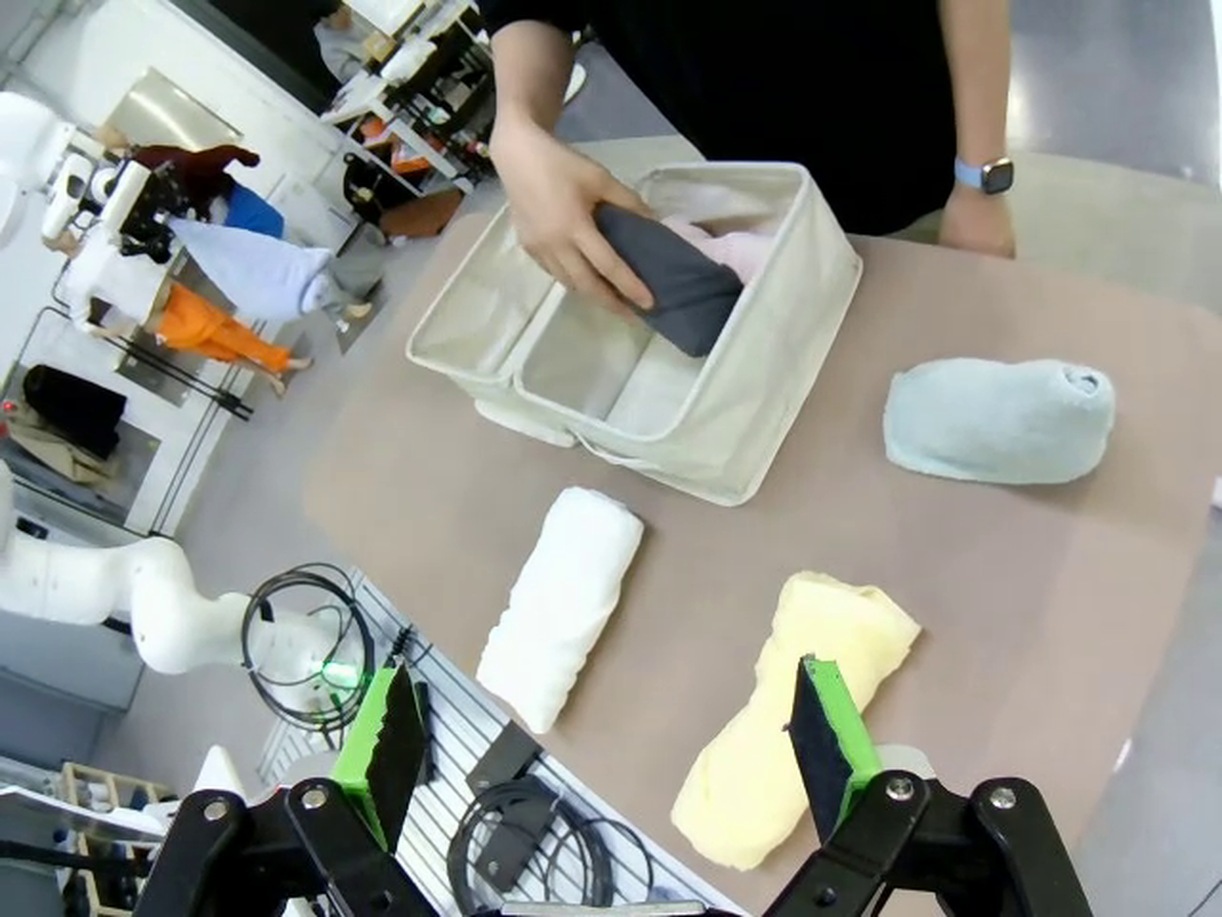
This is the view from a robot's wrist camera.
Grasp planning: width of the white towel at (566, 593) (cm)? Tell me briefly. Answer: 9.1 cm
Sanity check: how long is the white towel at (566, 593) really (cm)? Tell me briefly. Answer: Maybe 20.5 cm.
